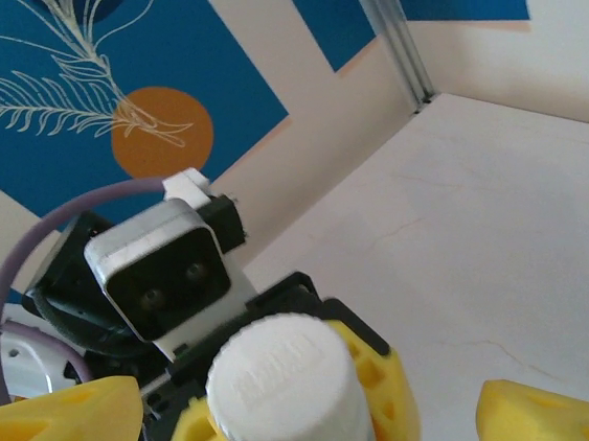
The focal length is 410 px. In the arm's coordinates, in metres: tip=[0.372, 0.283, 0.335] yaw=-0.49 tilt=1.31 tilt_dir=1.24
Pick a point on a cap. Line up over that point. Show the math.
Cap: pixel (280, 386)
Going straight down, the gripper lands at: (325, 410)
Gap right in the picture ≈ -0.010 m
Gap up in the picture ≈ 0.007 m
Picture right, in the arm's axes = (cos(yaw), sin(yaw)) = (cos(-0.49), sin(-0.49)) = (0.882, -0.471)
Picture up, in the arm's axes = (-sin(yaw), cos(yaw)) = (0.471, 0.882)
Move = gap right × picture right + gap up × picture up = -0.010 × (0.882, -0.471) + 0.007 × (0.471, 0.882) = (-0.006, 0.011) m
New position = tip + move = (0.372, 0.283) + (-0.006, 0.011) = (0.366, 0.294) m
Length of the move = √((-0.006)² + 0.011²) = 0.013 m
Already lined up (within 0.02 m)? 0.013 < 0.02, so yes
